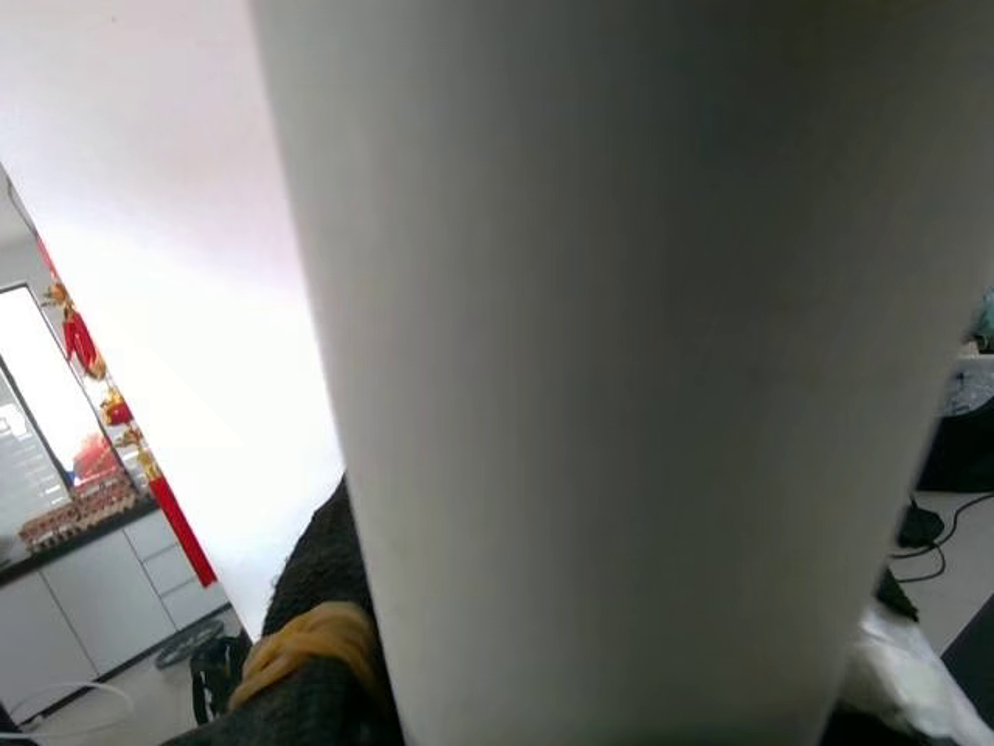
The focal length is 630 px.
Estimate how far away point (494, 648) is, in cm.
6.2
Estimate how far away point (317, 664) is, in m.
0.065
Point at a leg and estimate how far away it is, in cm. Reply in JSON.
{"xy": [622, 375], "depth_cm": 4.9}
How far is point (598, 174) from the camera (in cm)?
4.4
